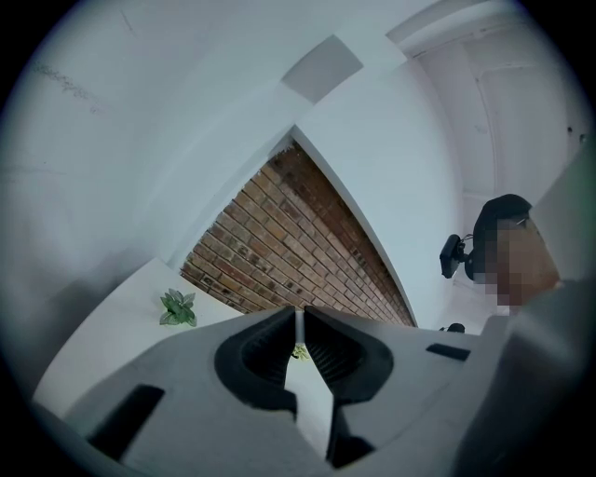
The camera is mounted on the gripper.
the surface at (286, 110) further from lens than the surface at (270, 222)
No.
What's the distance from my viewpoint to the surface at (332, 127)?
Looks like 45.6 cm.
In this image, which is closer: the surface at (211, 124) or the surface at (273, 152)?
It looks like the surface at (211, 124) is nearer.
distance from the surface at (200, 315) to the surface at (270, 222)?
It's about 45.1 cm.
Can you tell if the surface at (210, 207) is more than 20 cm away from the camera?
Yes.
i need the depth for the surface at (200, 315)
32.6 cm from the camera.
